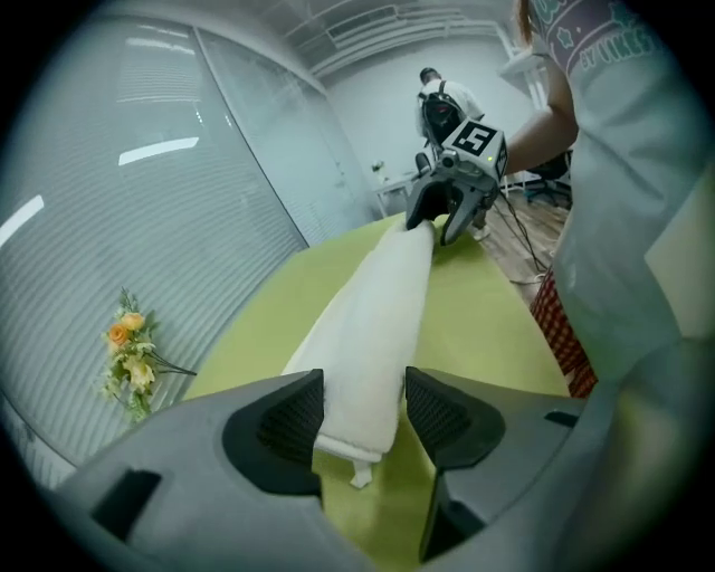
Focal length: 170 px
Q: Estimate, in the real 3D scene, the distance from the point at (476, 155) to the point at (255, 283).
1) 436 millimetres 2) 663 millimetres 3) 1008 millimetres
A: 2)
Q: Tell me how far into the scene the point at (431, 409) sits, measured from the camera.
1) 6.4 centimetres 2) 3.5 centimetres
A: 1)
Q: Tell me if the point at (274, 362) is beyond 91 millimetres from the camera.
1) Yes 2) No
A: 1)
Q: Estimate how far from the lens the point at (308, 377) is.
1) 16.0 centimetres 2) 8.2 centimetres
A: 2)
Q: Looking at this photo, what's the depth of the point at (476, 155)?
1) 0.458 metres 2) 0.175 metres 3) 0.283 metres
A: 2)
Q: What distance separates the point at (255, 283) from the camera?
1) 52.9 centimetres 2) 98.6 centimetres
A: 1)
